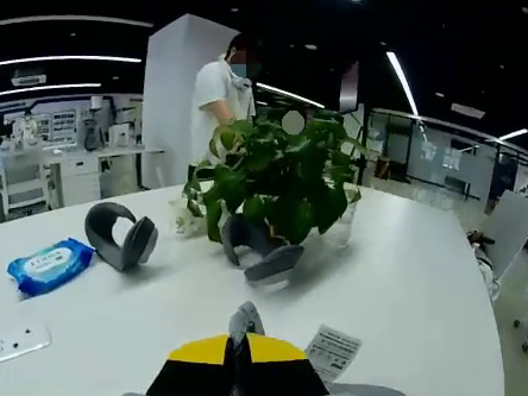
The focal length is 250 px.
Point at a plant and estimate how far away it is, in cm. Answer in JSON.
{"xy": [286, 180], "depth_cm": 44.8}
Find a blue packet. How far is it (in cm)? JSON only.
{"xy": [37, 272], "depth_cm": 32.2}
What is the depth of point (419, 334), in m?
0.304
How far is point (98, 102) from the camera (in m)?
4.838
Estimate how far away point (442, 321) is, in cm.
32.4
